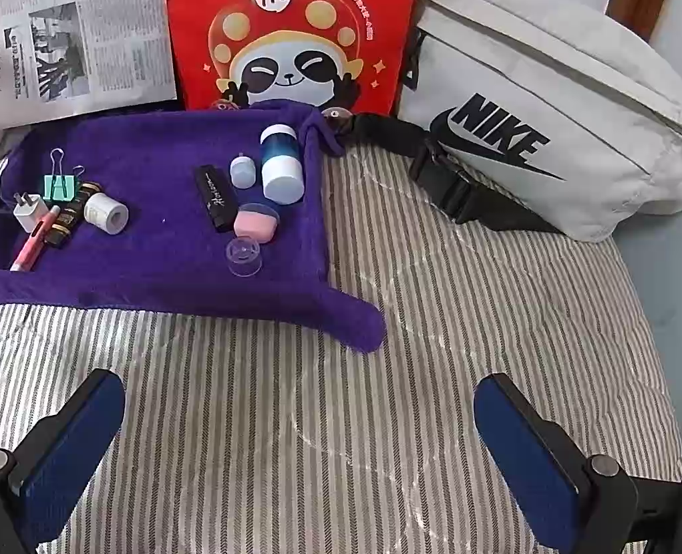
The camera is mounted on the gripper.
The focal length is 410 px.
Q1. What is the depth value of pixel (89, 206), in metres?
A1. 0.306 metres, roughly.

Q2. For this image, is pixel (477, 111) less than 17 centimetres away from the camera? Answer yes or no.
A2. No

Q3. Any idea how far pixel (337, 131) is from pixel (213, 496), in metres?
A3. It comes to 0.351 metres.

